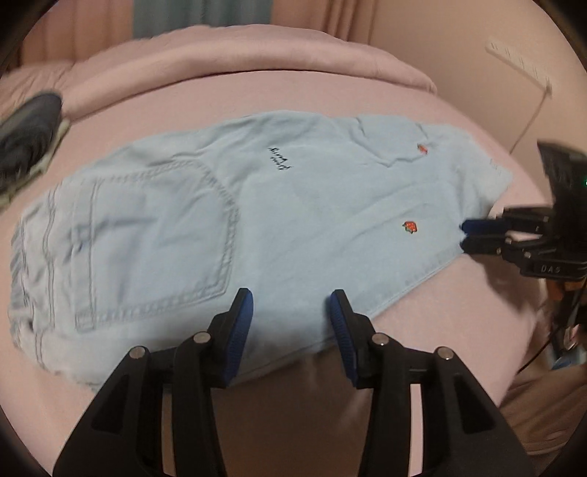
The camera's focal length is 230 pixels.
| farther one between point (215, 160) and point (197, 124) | point (197, 124) |
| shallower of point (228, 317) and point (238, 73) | point (228, 317) |
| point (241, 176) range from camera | 15.9cm |
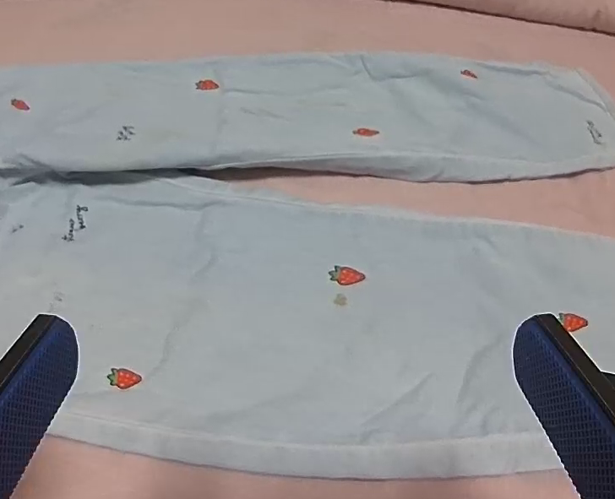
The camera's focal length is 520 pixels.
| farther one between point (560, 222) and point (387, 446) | point (560, 222) |
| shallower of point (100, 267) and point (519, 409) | point (519, 409) |
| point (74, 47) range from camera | 45.1cm |
